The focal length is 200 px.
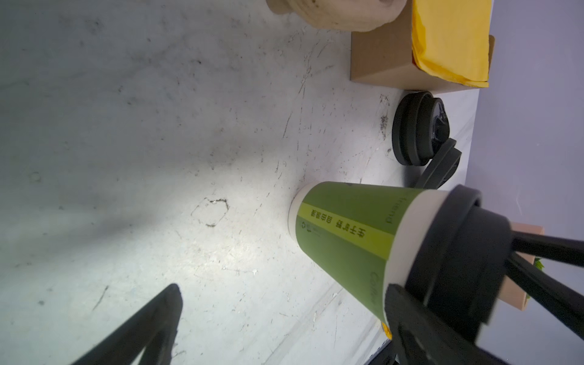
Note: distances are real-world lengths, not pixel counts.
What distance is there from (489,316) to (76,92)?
0.648 ft

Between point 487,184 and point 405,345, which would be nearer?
point 405,345

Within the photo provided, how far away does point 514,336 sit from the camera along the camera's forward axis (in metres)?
0.492

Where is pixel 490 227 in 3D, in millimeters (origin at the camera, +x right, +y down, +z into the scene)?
(88, 19, 88)

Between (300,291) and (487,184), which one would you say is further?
(487,184)

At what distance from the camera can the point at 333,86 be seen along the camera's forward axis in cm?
19.2

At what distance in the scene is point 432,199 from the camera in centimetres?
10.2

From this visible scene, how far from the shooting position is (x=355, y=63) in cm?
19.6

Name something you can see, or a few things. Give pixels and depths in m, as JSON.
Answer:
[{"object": "cup", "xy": [347, 240], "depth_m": 0.122}]

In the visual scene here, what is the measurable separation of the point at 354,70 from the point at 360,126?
5.3 centimetres

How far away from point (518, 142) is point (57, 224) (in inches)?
27.75

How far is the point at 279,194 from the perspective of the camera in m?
0.175

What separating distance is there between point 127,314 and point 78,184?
3.06 inches

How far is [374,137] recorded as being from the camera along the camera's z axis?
241 mm

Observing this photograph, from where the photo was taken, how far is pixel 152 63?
0.113 meters

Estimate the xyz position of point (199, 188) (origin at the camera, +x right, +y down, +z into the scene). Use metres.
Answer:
(-0.058, 0.005, 0.137)

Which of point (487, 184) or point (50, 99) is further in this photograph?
point (487, 184)

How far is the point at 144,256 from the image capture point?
0.410ft
